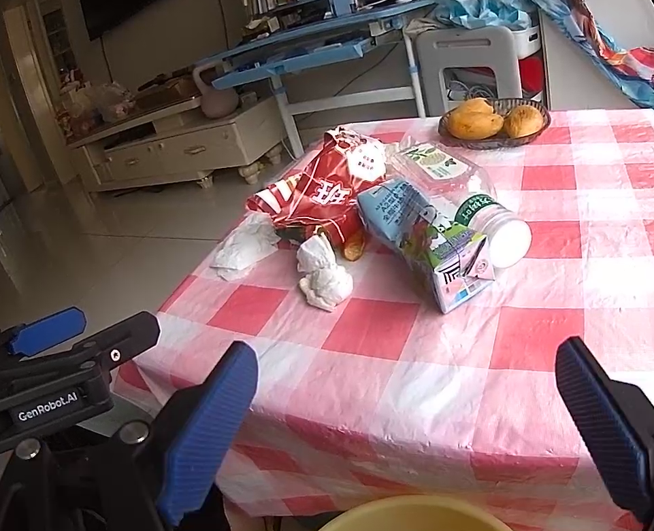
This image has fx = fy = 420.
what depth is the white cap at
[millimetres] 265 mm.
i need the depth for the red-and-white checked table at 516,321
[millimetres] 247 mm.
At which pixel can you see a blue drink carton, and how far away, in millimetres? 420,234, 271 mm
